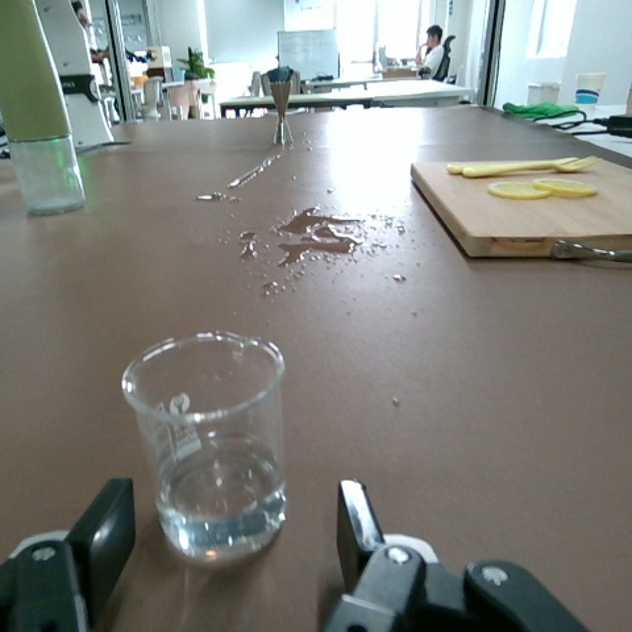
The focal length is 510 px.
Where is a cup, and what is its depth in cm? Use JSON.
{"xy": [203, 391], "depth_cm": 20.4}
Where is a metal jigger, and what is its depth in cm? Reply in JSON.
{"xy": [282, 88], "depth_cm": 98.8}
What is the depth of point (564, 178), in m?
0.552
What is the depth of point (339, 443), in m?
0.209
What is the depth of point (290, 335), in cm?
29.7
